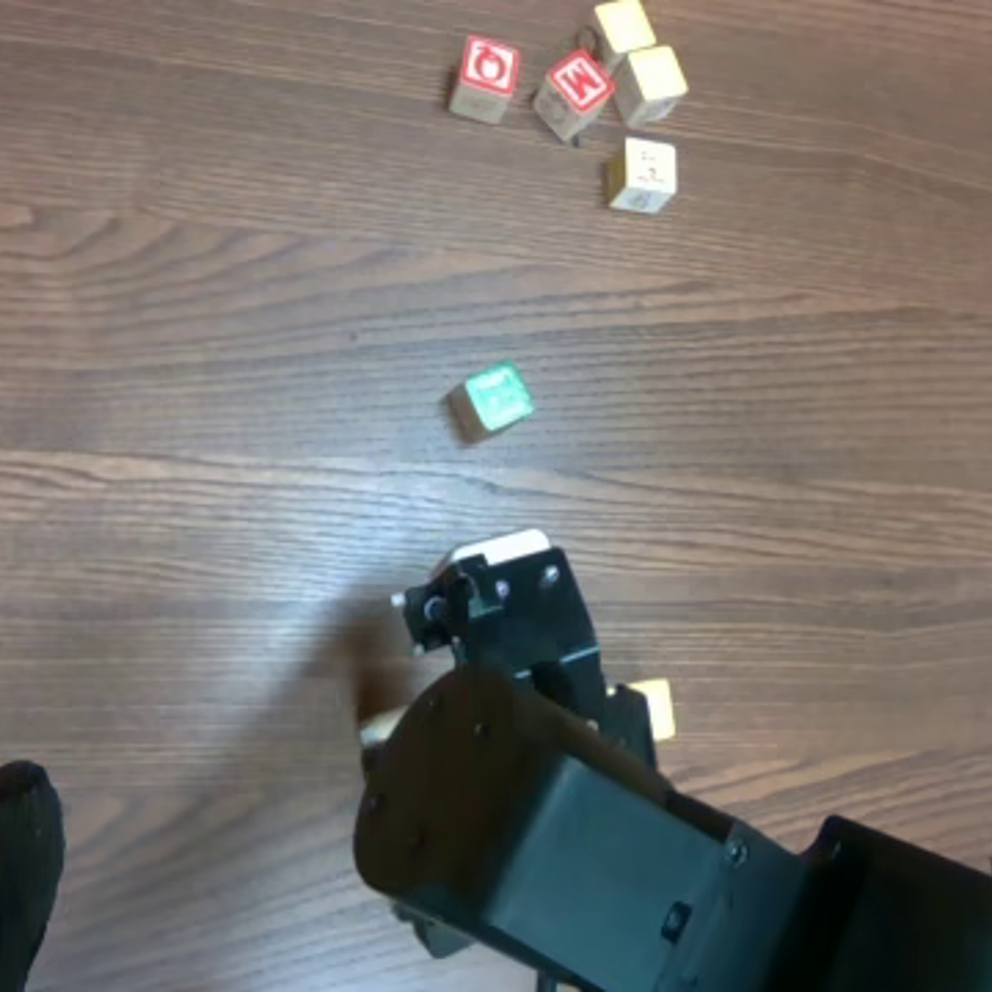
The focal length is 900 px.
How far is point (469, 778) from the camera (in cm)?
19.1
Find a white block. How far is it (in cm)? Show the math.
Location: (643, 166)
Edge pixels: (642, 139), (642, 210)
Size in the image = 210 - 139 = 71 px
Physical size ≈ 3.9 cm
Distance from the camera = focal length * physical size / size in the image = 900 * 3.9 / 71 = 49.4 cm
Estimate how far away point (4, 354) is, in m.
0.423
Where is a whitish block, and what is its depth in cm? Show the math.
Location: (651, 78)
Edge pixels: (614, 97), (682, 74)
Size in the image = sqrt((682 - 614)^2 + (97 - 74)^2) = 72 px
Physical size ≈ 4.1 cm
Distance from the camera = focal length * physical size / size in the image = 900 * 4.1 / 72 = 51.2 cm
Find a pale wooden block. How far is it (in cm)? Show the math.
Location: (577, 86)
Edge pixels: (546, 121), (601, 66)
Size in the image = sqrt((601 - 546)^2 + (121 - 66)^2) = 78 px
Physical size ≈ 4.2 cm
Distance from the camera = focal length * physical size / size in the image = 900 * 4.2 / 78 = 48.5 cm
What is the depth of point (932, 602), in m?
0.560
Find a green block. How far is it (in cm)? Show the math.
Location: (491, 400)
Edge pixels: (457, 418), (524, 384)
Size in the image = sqrt((524 - 457)^2 + (418 - 384)^2) = 75 px
Physical size ≈ 3.9 cm
Distance from the camera = focal length * physical size / size in the image = 900 * 3.9 / 75 = 46.8 cm
